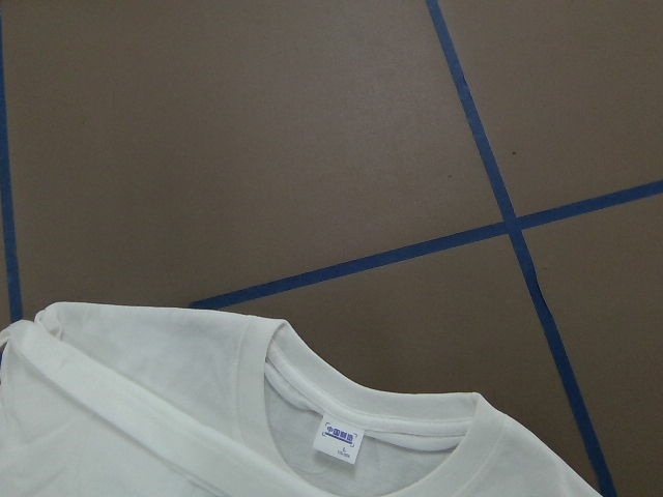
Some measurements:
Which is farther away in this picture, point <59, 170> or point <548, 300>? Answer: point <59, 170>
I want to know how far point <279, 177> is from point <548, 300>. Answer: 227 mm
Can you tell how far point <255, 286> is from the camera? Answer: 369 mm
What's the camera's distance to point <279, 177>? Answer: 392 mm
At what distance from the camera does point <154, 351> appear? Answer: 356 mm
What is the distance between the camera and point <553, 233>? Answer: 364 mm
